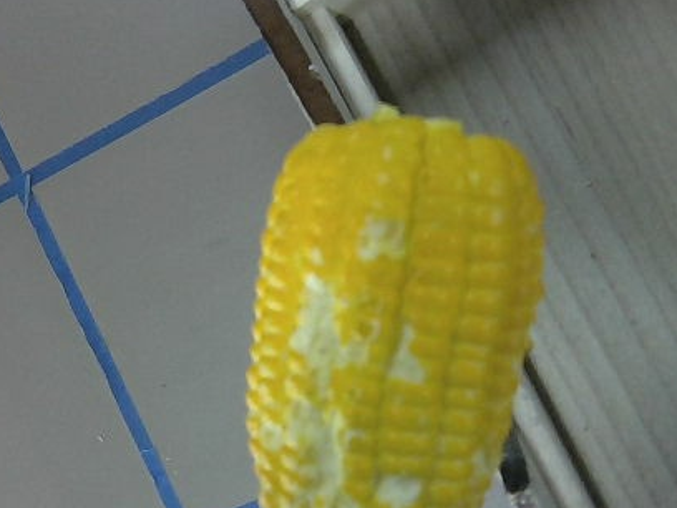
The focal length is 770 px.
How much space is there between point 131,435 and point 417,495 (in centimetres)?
37.5

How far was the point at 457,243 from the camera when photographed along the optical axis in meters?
0.120

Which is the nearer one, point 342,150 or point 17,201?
point 342,150

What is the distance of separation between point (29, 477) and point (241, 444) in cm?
14.4

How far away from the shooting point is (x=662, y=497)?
11.80 inches

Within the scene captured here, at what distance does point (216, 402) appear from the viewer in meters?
0.454

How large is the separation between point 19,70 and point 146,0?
0.090m

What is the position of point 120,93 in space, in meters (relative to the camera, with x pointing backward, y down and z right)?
(-0.451, -0.094, -0.128)

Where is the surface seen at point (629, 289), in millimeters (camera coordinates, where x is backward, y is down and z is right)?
(-298, 14, 110)

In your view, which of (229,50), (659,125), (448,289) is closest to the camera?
(448,289)

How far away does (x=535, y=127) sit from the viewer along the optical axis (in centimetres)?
29.8

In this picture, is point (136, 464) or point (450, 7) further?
point (136, 464)

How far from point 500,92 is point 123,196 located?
246mm

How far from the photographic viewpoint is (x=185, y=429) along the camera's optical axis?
45.8cm

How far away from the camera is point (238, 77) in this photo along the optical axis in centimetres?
43.9

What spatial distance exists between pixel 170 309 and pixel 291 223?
13.48 inches

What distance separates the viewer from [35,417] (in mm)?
473

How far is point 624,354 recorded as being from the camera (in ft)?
0.982

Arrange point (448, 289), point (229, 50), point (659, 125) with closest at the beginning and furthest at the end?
point (448, 289) → point (659, 125) → point (229, 50)

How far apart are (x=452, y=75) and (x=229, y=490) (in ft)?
0.932

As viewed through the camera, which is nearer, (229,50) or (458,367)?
(458,367)

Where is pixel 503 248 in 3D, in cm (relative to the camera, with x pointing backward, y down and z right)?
(-12.1, -0.1, 2.6)

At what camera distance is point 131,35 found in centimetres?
44.8
